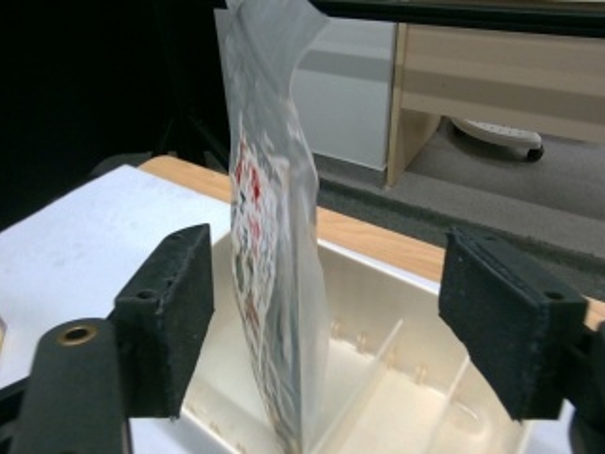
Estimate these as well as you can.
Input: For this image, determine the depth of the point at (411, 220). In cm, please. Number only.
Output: 144
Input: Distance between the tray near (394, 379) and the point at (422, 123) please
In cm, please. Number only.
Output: 154
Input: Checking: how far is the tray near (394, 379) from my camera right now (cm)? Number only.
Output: 31
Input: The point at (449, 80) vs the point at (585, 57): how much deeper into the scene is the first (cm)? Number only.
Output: 22
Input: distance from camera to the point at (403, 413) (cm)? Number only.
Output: 29
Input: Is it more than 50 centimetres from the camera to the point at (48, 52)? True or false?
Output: True.
